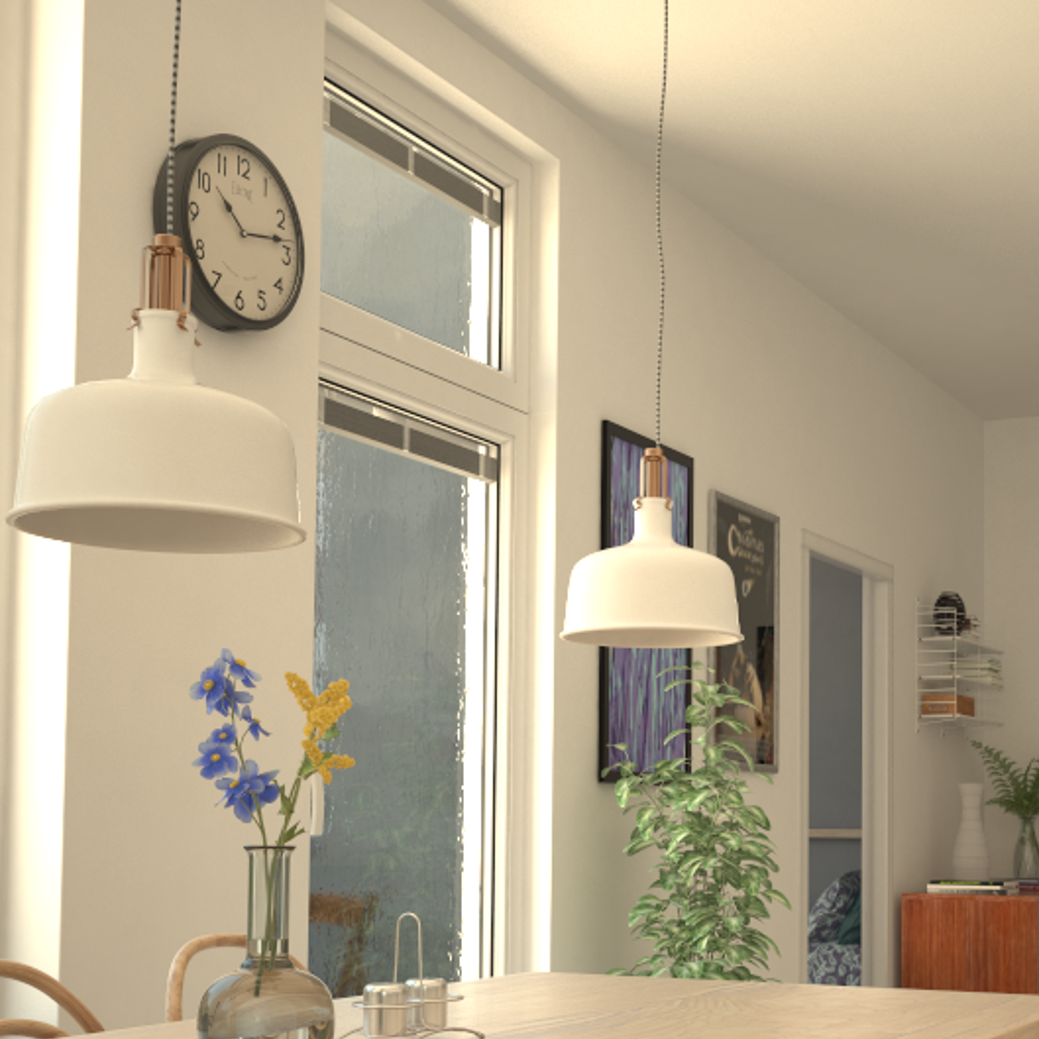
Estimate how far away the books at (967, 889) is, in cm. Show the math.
Endpoints: (928, 889), (1019, 889)
Real span ≈ 36.3 cm
Apparent span = 1019 - 928 = 91 px
Focal length ≈ 1740 px
Distance from the camera = focal length * real span / apparent span = 1740 * 36.3 / 91 = 694.1 cm
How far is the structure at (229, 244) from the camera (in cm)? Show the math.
Endpoints: (229, 134), (245, 329)
Real span ≈ 38.1 cm
Apparent span = sqrt((245 - 229)^2 + (329 - 134)^2) = 196 px
Distance from the camera = focal length * real span / apparent span = 1740 * 38.1 / 196 = 338.2 cm
